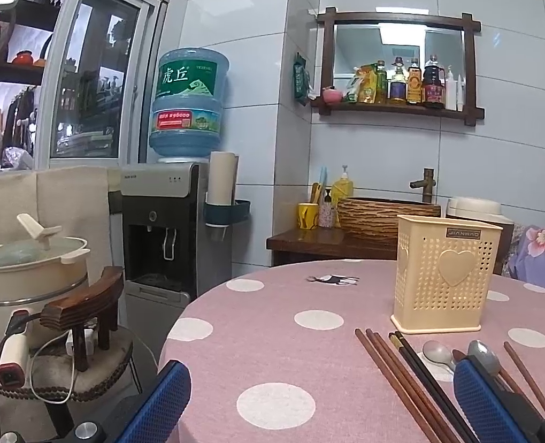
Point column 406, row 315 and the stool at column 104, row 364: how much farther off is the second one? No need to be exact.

Approx. 103mm.

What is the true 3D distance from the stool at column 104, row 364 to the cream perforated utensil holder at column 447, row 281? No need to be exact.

Approx. 576mm.

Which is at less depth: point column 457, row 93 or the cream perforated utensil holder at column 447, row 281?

The cream perforated utensil holder at column 447, row 281.

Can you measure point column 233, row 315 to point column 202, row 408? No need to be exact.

Approx. 214mm.

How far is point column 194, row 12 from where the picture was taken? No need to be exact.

Approx. 1240mm.

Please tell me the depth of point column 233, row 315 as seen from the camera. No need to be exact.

Approx. 461mm.

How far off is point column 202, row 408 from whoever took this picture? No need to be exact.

Approx. 249mm.

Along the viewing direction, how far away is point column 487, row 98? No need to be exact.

Approx. 1167mm.

